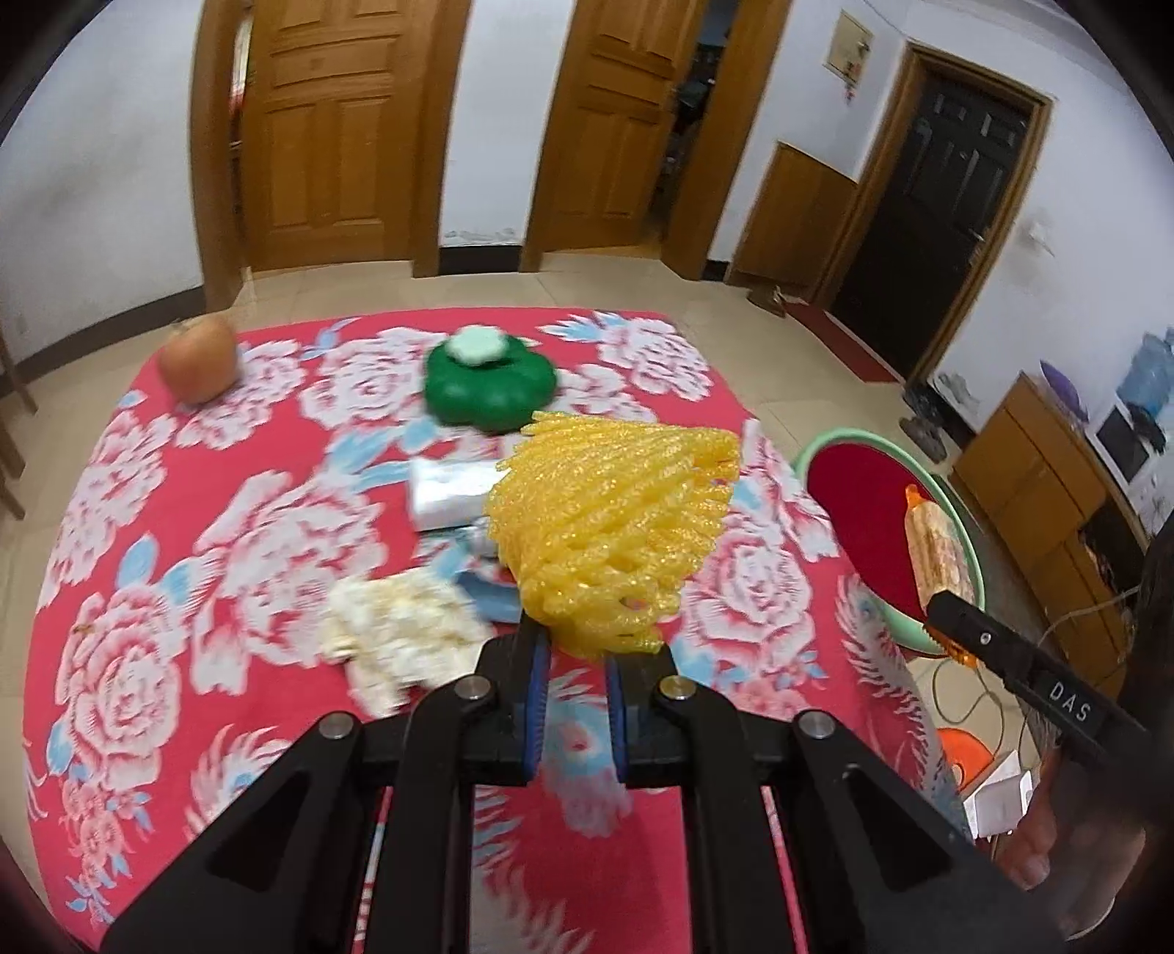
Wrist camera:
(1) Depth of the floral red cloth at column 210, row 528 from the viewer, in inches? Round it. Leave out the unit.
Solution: 8
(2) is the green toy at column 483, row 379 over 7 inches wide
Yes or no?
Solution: No
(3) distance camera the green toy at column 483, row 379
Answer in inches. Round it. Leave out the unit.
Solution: 11
